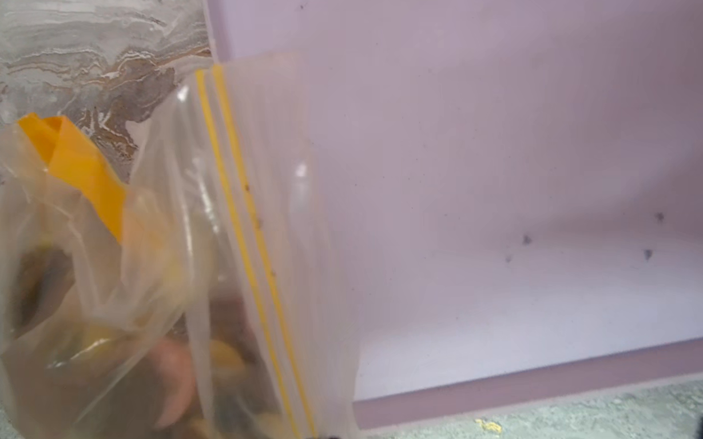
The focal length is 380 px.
Which is nearer to the camera, would you say: the spot at (68, 60) or the spot at (475, 271)?
a. the spot at (68, 60)
b. the spot at (475, 271)
b.
Can you estimate how far the spot at (367, 374) is from the spot at (68, 60)?
a. 30.0 inches
b. 8.9 inches
c. 55.1 inches
d. 16.3 inches
b.
How far back from the lens is the spot at (358, 395)?
a. 6.7 inches
b. 13.1 inches
a.
How far away from the viewer does the spot at (412, 302) sit?
a. 6.8 inches
b. 14.3 inches
a.
is the spot at (691, 37) closer than 10 inches to the camera
a. Yes
b. No
a.
Tell me if the spot at (367, 374) is nearer to the camera than 20 inches.
a. No
b. Yes
b.
